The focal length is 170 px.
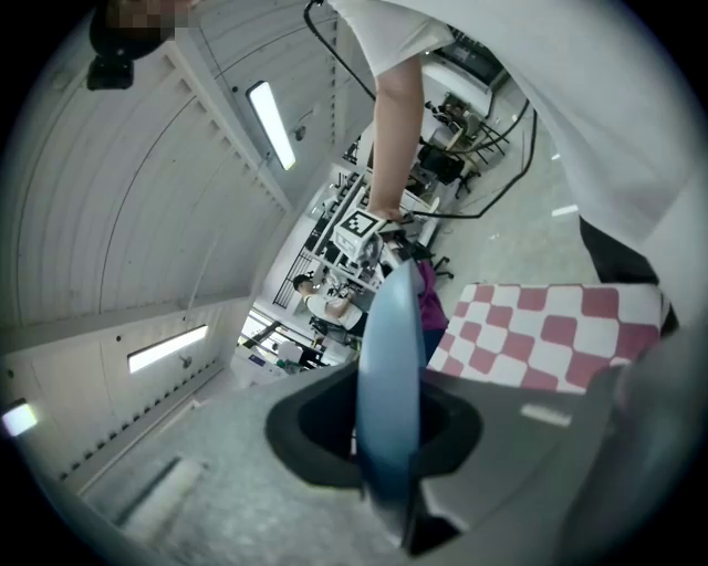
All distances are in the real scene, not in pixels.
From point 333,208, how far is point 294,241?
12.799 feet

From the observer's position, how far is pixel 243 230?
2259mm

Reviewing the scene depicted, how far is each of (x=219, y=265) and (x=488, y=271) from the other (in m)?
3.565

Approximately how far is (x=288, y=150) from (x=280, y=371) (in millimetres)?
5003

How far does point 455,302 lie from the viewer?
72.71 inches

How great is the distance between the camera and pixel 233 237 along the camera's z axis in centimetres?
210.5

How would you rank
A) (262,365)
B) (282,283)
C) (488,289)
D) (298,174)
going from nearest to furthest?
(488,289) → (298,174) → (262,365) → (282,283)

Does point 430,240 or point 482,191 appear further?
point 430,240

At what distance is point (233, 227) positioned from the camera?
2001 mm

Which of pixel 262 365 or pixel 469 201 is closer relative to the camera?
pixel 469 201

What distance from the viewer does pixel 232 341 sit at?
3.199m

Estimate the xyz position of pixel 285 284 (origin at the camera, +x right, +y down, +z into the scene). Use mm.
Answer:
(-3014, 105, 6335)

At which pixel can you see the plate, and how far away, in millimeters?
(389, 388), 82 millimeters

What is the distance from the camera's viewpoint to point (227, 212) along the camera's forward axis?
174.2 centimetres

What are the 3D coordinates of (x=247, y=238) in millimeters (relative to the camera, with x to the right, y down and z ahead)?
(-1916, -739, 2439)

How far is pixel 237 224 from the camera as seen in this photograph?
6.713ft

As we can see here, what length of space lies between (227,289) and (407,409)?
343.8cm

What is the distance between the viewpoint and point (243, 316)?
319.8 cm
